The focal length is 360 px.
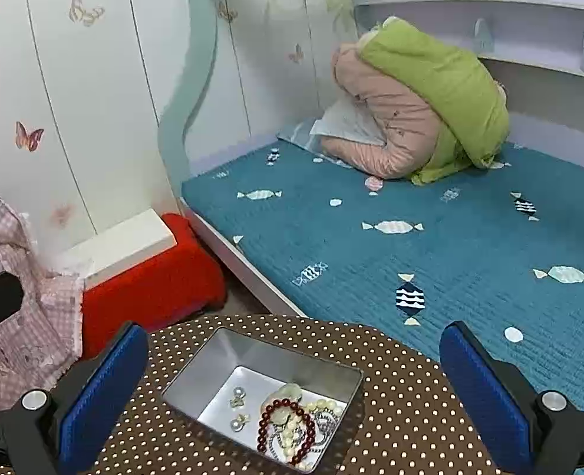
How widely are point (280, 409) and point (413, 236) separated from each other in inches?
29.84

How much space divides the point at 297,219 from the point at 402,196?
0.350m

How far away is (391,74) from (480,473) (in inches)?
46.21

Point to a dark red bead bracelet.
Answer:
(264, 422)

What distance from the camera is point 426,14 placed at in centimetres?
133.3

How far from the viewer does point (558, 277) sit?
2.317 ft

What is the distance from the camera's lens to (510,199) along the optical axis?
1010 mm

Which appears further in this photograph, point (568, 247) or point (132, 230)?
point (132, 230)

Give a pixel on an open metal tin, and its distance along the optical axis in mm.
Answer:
[229, 351], 346 mm

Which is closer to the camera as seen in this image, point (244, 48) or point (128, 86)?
point (128, 86)

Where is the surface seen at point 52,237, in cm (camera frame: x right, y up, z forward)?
(-98.6, -1.0, 126.4)

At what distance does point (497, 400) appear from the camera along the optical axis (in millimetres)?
73

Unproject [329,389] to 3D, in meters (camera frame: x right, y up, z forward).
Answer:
(0.033, -0.135, 0.305)

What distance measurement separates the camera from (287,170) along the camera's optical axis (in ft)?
4.691

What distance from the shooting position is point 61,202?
1.242 meters

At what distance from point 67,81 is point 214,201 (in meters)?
0.748

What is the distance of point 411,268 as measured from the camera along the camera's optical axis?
0.862 m

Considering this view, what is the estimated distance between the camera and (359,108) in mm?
1295

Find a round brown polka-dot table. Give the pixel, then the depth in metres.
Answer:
(411, 464), 0.248 metres

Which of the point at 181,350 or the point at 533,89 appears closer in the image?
the point at 181,350
